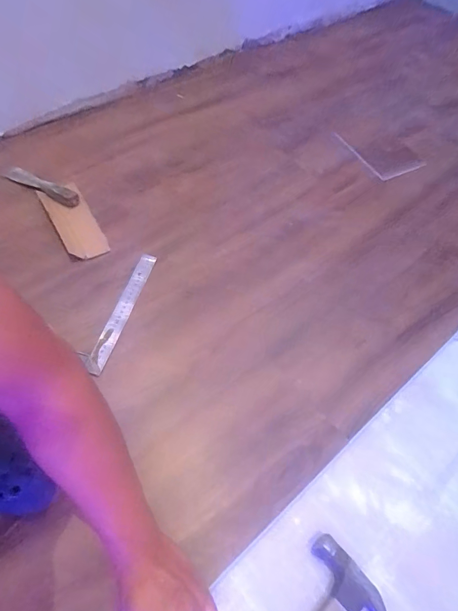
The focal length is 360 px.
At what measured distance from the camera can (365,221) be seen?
30.73 inches

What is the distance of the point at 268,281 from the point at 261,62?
710 millimetres

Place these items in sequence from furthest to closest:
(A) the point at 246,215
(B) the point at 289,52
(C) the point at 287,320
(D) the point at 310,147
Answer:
(B) the point at 289,52, (D) the point at 310,147, (A) the point at 246,215, (C) the point at 287,320

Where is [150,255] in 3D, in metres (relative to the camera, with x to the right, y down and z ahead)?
(-0.151, -0.093, 0.676)

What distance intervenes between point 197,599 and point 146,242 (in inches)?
22.09

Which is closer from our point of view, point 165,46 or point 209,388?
point 209,388

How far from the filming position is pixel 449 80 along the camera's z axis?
1.065 meters

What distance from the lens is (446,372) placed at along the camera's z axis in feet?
2.013

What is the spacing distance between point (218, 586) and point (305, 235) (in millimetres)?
603

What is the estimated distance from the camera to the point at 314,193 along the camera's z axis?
2.669 feet

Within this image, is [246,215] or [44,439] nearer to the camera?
[44,439]

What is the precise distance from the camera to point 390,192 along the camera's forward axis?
834 mm

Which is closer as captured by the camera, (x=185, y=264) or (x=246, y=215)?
(x=185, y=264)

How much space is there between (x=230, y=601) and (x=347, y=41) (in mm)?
1394

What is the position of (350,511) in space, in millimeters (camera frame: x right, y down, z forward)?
(167, 287, 486)

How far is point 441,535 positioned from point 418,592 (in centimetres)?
7.9

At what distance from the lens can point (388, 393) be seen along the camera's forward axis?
0.579 metres

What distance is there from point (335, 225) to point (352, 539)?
22.30 inches

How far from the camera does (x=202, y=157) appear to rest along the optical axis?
818 mm

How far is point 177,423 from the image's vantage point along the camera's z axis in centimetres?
51.8

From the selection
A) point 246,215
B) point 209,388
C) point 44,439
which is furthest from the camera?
point 246,215

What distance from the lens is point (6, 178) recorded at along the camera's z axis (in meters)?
0.725

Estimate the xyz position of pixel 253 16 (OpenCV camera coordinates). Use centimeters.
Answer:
(5.8, -74.8, 99.3)
